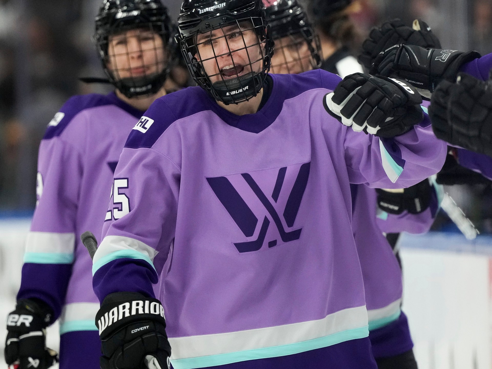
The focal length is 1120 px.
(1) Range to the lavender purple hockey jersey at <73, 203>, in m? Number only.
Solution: 3.24
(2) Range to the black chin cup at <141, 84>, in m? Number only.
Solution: 3.27
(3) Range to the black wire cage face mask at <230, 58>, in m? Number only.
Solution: 2.64
